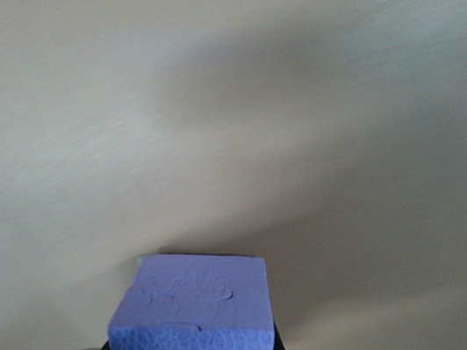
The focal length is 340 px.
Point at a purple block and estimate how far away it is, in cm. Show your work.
Pixel: (191, 328)
Edges: (109, 337), (273, 337)
Size in pixels = 273 - 109 = 164 px
Real size ~ 5.6 cm
Depth = focal length * real size / size in pixels = 340 * 5.6 / 164 = 11.6 cm
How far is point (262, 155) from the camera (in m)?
0.159
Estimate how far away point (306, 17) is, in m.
0.142
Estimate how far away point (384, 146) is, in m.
0.155
